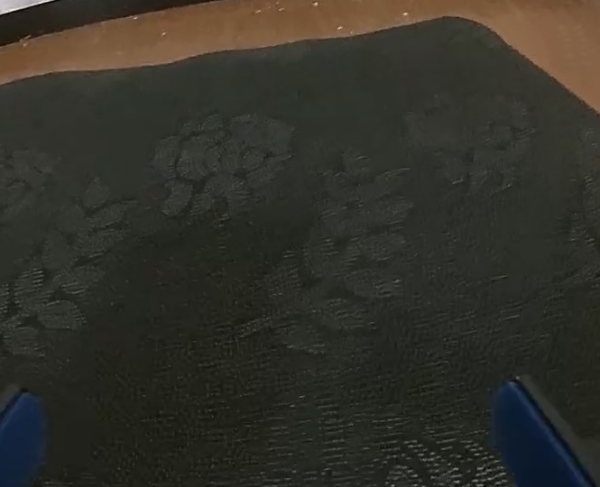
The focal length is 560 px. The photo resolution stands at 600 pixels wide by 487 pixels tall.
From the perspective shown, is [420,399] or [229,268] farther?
[229,268]

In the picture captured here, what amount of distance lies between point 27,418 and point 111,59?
140.9 centimetres

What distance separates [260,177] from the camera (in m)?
0.332

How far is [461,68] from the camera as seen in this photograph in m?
0.401

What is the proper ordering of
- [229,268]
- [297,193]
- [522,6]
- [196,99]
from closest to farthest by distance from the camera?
[229,268], [297,193], [196,99], [522,6]

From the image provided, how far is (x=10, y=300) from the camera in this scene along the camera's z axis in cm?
28.2

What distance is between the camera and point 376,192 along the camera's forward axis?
1.041 ft

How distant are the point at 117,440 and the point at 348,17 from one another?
1.355 meters

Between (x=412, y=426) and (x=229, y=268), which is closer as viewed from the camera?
(x=412, y=426)

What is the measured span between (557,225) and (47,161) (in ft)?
1.097

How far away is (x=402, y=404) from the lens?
0.761 feet

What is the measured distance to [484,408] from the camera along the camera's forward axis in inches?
8.94

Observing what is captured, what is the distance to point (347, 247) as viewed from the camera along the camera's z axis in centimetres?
29.2

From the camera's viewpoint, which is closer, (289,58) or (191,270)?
(191,270)

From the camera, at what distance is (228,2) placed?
1491 millimetres

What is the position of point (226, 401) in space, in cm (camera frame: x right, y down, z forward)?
(-3.2, 7.1, 23.9)

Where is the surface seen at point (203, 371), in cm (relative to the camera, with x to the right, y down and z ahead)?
(-4.4, 5.9, 25.0)

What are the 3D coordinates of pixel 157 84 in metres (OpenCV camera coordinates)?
(-0.111, -0.125, 0.412)

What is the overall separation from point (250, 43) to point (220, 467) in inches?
49.23

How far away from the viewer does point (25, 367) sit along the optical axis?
25.3 centimetres

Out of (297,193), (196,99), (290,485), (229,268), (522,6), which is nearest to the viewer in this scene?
(290,485)

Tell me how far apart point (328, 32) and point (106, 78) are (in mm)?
1010

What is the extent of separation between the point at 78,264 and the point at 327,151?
166 millimetres
